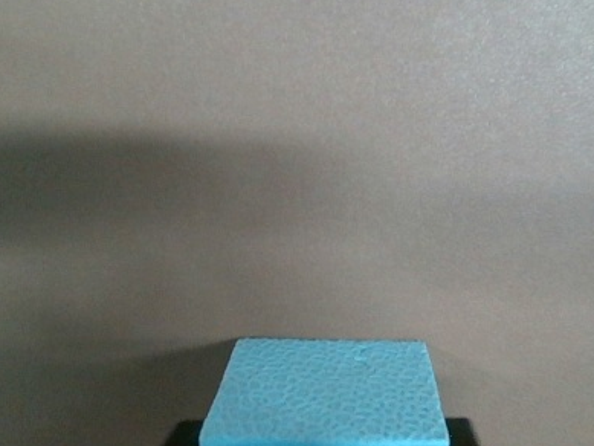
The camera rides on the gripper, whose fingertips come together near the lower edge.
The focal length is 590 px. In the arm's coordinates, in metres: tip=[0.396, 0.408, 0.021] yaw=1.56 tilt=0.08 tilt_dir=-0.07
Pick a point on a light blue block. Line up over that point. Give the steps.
Light blue block: at (324, 436)
Where the gripper would land: (325, 440)
Error right in the image ≈ 0.002 m
Error up in the image ≈ 0.018 m
Image right, in the arm's axes = (cos(yaw), sin(yaw)) = (cos(1.56), sin(1.56)) = (0.011, 1.000)
Image up, in the arm's axes = (-sin(yaw), cos(yaw)) = (-1.000, 0.011)
Move = error right × image right + error up × image up = 0.002 × (0.011, 1.000) + 0.018 × (-1.000, 0.011) = (-0.018, 0.002) m
New position = tip + move = (0.396, 0.408) + (-0.018, 0.002) = (0.378, 0.410) m
Distance to move = √((-0.018)² + 0.002²) = 0.018 m
Lined up before the move (within 0.02 m)? 0.018 < 0.02, so yes
